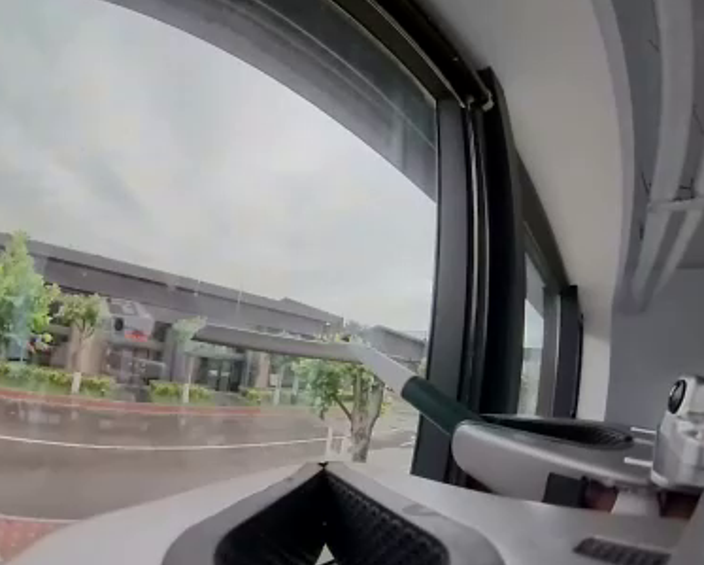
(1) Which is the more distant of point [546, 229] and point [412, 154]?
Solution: point [546, 229]
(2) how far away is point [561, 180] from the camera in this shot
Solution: 828 millimetres
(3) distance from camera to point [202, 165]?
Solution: 253 millimetres
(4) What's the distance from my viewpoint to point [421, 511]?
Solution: 61 millimetres
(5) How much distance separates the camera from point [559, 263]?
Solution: 1366 millimetres
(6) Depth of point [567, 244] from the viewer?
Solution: 1199 millimetres
